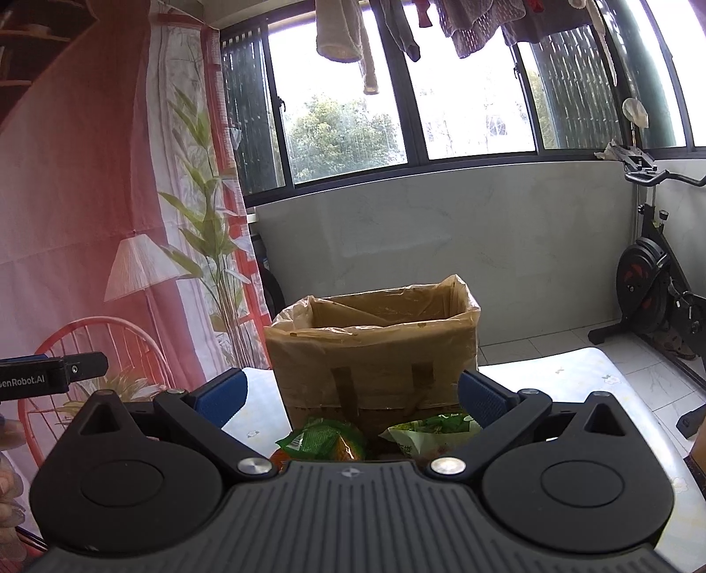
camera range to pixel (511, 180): 1.529 m
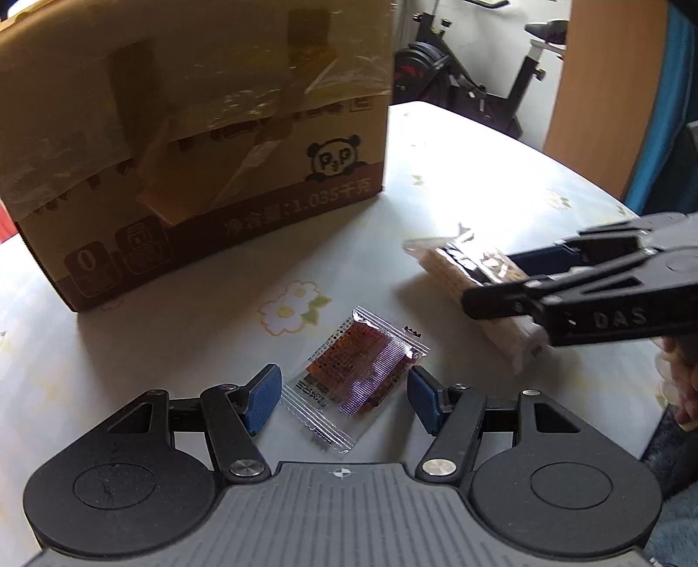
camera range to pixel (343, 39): 0.173 m
